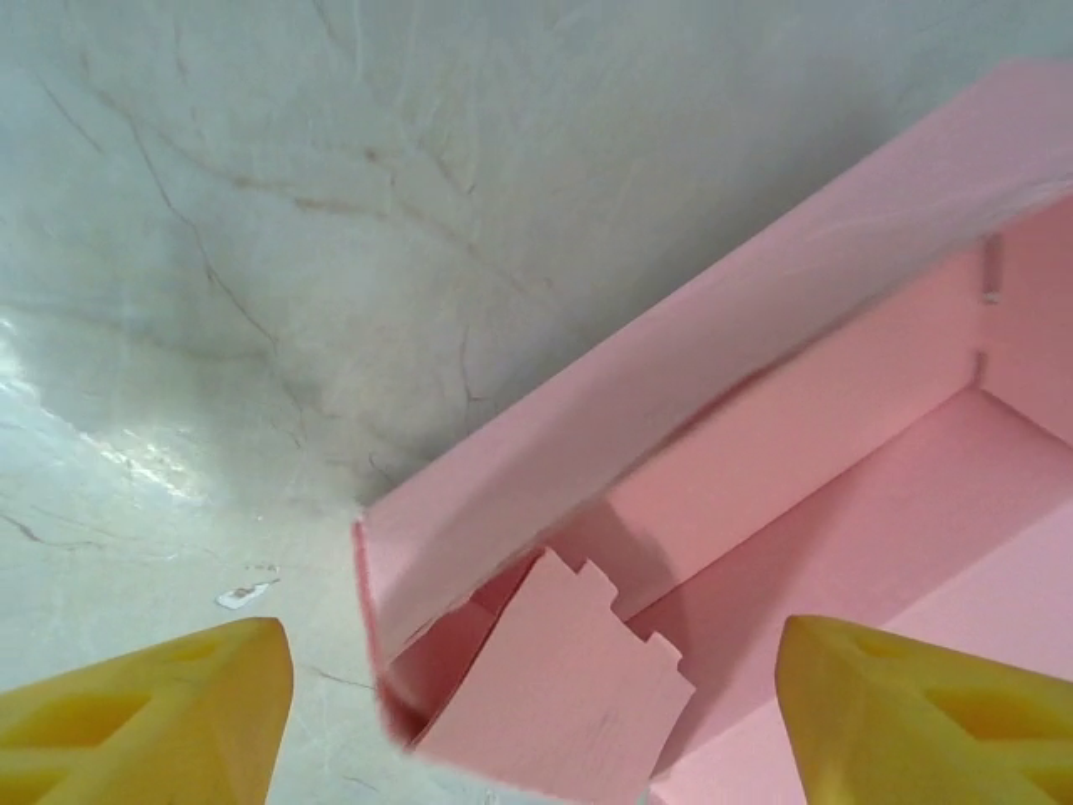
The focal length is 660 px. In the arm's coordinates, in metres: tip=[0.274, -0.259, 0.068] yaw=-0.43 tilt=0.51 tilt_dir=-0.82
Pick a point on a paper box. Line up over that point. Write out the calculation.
Paper box: at (829, 431)
Going straight down, the gripper lands at: (434, 488)
Error right in the image ≈ 0.106 m
Error up in the image ≈ -0.024 m, ignoring height (the point only appears above the landing spot because of the viewpoint)
Image right, in the arm's axes = (cos(yaw), sin(yaw)) = (cos(-0.43), sin(-0.43)) = (0.909, -0.417)
Image up, in the arm's axes = (-sin(yaw), cos(yaw)) = (0.417, 0.909)
Move = error right * image right + error up * image up = 0.106 * (0.909, -0.417) + (-0.024) * (0.417, 0.909) = (0.086, -0.066) m
Target = tip + move = (0.274, -0.259) + (0.086, -0.066) = (0.360, -0.325) m
Length of the move = sqrt(0.086^2 + (-0.066)^2) = 0.108 m
Already lined up (within 0.02 m)? 0.108 >= 0.02, so no
